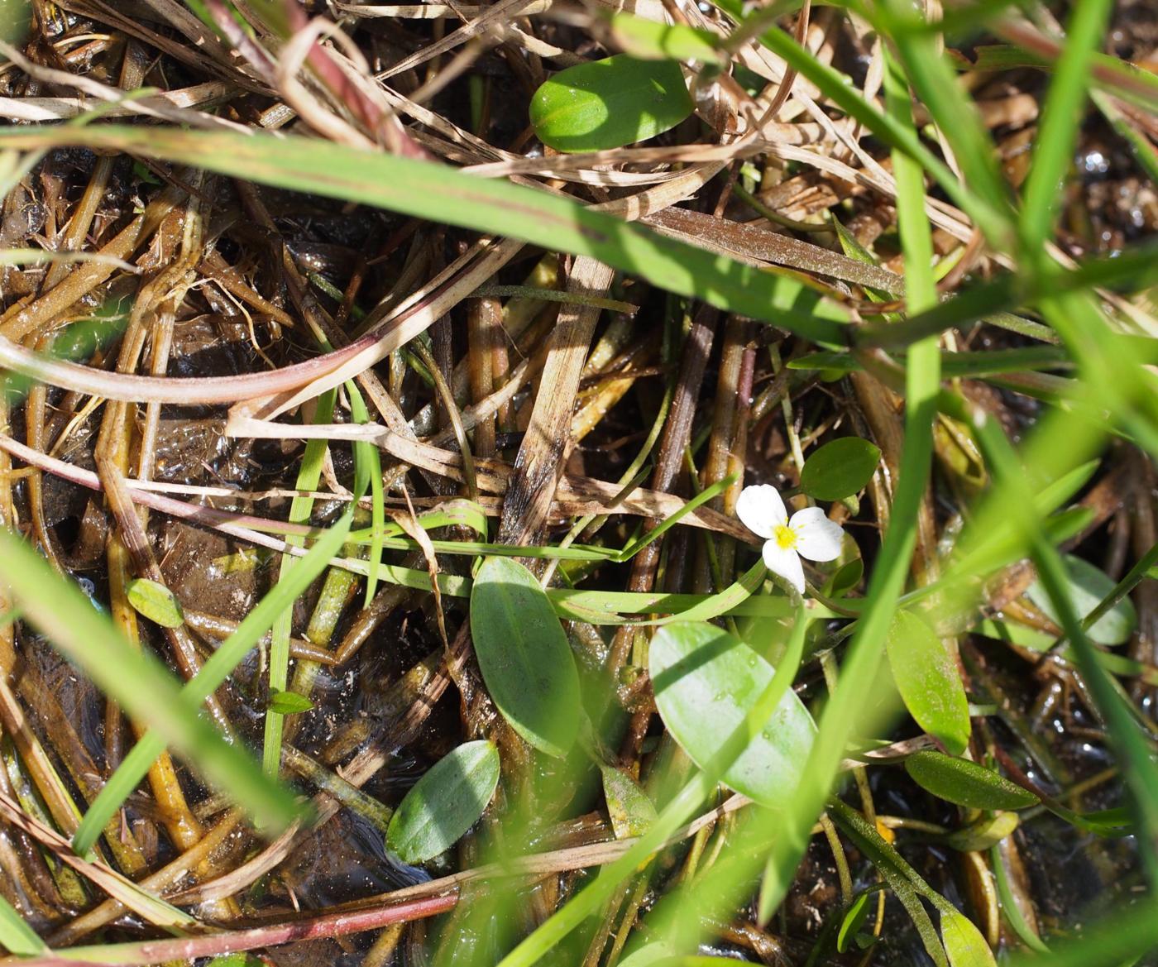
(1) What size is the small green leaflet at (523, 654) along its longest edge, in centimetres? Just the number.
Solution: 2.2
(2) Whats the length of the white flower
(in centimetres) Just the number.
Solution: 1.2
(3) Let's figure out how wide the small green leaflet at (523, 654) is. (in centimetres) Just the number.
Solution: 0.9
